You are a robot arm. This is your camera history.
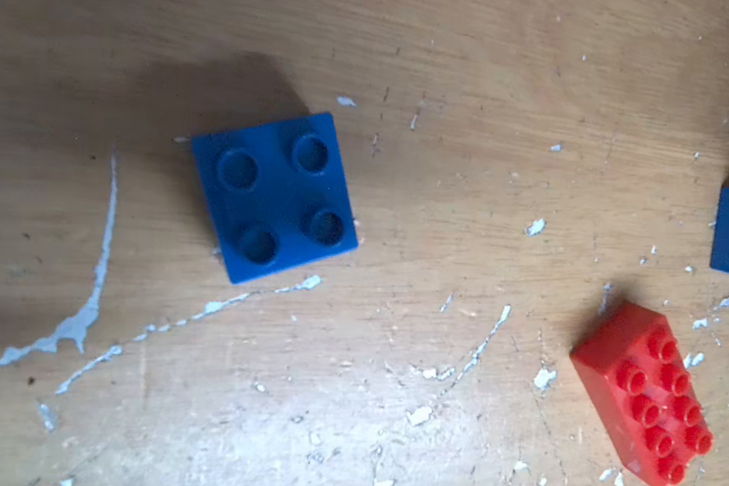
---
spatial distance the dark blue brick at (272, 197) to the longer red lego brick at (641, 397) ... 14.8 cm
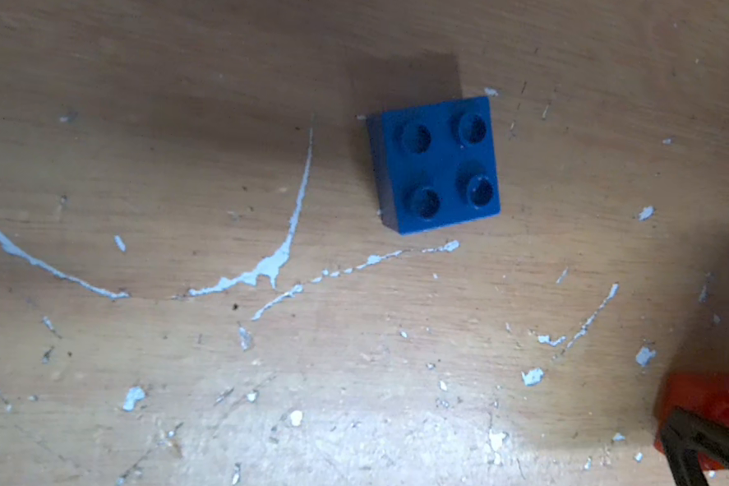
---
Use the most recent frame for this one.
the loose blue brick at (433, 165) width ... 3.5 cm
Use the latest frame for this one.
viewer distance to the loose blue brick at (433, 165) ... 15.3 cm
